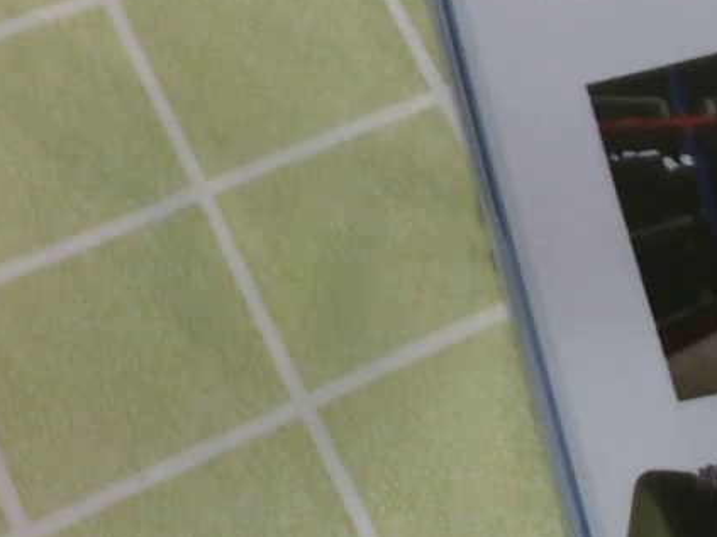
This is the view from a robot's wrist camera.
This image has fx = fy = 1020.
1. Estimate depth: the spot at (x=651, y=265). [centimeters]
approximately 22.4 centimeters
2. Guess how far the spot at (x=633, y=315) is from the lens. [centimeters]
approximately 21.9 centimeters
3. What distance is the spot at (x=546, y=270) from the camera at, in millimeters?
approximately 221 millimeters
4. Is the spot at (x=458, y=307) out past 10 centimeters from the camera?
yep
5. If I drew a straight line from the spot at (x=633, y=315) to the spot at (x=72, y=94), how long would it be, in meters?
approximately 0.129 meters
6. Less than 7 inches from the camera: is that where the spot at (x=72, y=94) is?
nope
